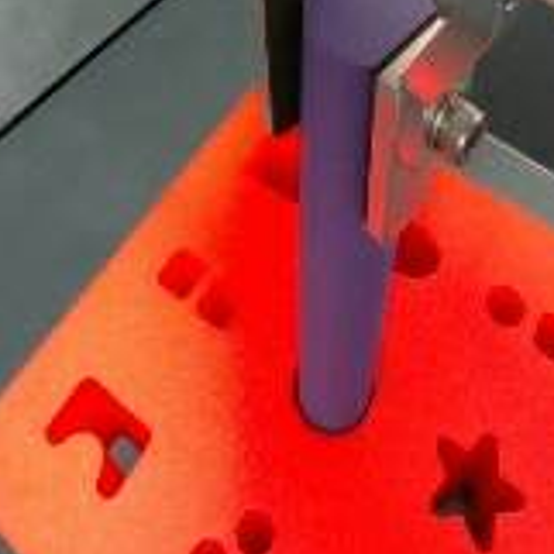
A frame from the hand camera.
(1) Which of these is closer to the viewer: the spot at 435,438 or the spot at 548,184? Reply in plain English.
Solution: That's the spot at 435,438.
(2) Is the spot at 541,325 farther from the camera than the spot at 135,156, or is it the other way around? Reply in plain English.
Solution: I'd go with the spot at 135,156.
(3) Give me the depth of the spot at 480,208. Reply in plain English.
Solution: Somewhere near 0.276 m.
